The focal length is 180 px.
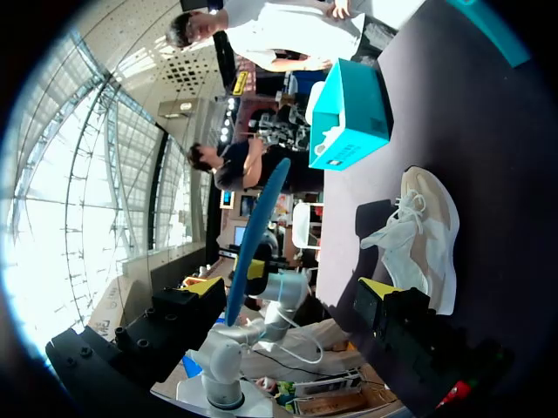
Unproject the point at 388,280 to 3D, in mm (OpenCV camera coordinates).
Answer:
(247, 170, 398)

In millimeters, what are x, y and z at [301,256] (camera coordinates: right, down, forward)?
(150, 635, 2704)

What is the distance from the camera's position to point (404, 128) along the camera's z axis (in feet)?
1.16

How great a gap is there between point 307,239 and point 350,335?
1.28 metres

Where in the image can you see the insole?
(252, 236)

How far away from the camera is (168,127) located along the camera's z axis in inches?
197.94

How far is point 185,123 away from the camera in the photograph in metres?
5.19

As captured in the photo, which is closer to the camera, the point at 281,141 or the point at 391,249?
the point at 391,249

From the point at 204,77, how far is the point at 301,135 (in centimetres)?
414.1

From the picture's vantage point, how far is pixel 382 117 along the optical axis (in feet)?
1.38

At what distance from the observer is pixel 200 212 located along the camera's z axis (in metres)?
7.08

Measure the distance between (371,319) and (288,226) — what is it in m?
2.70

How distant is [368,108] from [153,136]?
6720 millimetres

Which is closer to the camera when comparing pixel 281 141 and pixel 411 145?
pixel 411 145

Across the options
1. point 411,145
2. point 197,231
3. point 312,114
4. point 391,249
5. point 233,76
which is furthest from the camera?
point 197,231

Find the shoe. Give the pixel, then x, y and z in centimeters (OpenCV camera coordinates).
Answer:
(418, 239), at (18.1, 3.7, 21.3)

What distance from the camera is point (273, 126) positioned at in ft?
14.52

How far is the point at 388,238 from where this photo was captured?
218mm

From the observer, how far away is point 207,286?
0.09m
